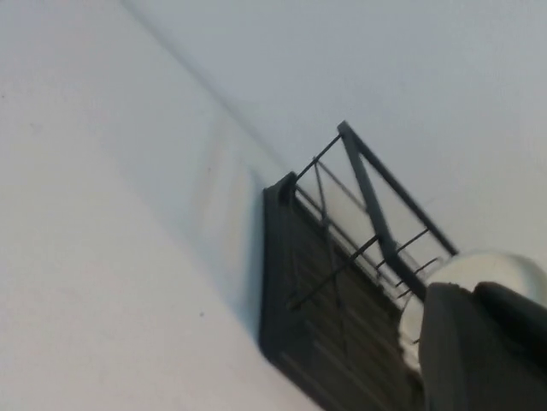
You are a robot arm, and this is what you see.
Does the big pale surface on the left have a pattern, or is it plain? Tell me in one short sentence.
It is mostly plain, with a few tiny dark specks and soft shadows.

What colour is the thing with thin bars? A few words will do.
Black or very dark grey

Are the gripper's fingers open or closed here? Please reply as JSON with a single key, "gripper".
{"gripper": "closed"}

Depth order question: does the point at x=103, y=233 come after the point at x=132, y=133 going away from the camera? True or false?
False

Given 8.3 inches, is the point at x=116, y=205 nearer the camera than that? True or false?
False

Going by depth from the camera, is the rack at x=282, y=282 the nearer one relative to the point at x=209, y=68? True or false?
True

